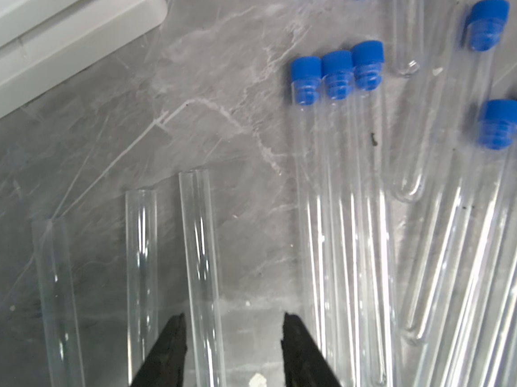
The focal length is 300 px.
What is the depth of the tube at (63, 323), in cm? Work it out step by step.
True size ≈ 1.9 cm
Edges: (43, 326), (77, 322)
Size in pixels = sqrt((77 - 43)^2 + (326 - 322)^2) = 34 px
Distance from the camera = focal length * true size / size in pixels = 300 * 1.9 / 34 = 16.8 cm
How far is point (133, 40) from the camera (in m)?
0.173
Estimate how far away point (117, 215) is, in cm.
16.4
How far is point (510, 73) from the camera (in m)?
0.154
